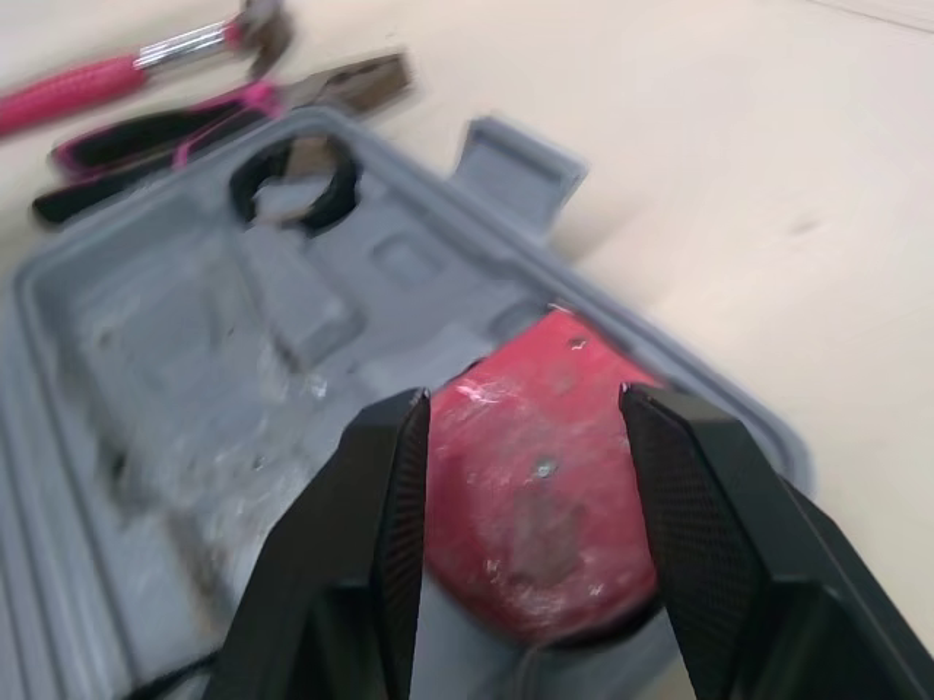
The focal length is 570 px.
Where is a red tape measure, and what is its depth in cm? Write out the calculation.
Pixel: (540, 496)
Edge pixels: (537, 321), (541, 644)
Size in the image = sqrt((541 - 537)^2 + (644 - 321)^2) = 323 px
Real size ≈ 6.7 cm
Distance from the camera = focal length * real size / size in the image = 570 * 6.7 / 323 = 11.8 cm
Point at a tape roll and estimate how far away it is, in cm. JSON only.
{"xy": [250, 191], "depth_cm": 19.8}
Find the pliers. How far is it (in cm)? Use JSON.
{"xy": [191, 126], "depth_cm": 25.1}
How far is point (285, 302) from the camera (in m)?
0.162
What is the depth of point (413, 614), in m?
0.089
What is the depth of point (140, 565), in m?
0.122
